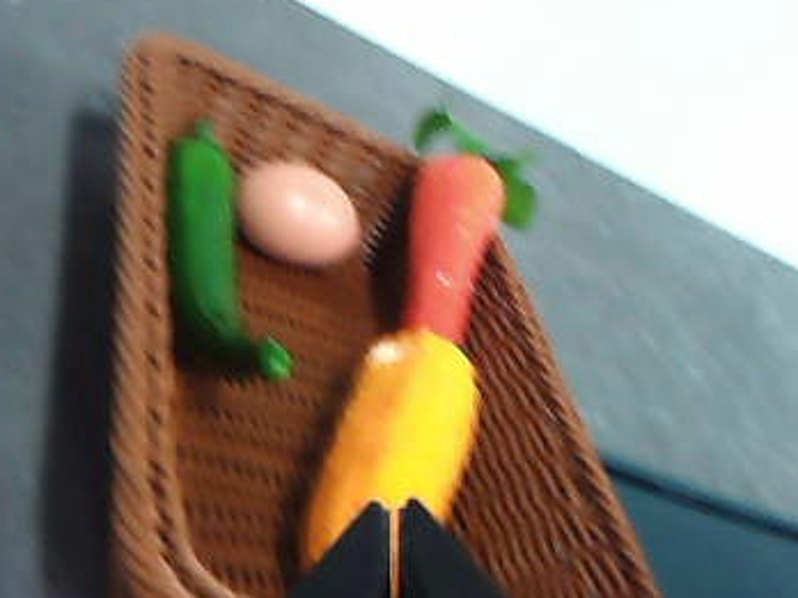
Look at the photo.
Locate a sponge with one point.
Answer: The camera can't see the sponge from here.
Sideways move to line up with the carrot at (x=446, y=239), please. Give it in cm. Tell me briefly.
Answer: Looks like 2.2 centimetres right.
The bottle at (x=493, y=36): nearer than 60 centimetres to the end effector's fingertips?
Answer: No bottle in view, so I can't say.
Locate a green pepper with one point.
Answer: (x=207, y=253)
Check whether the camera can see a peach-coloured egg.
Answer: yep
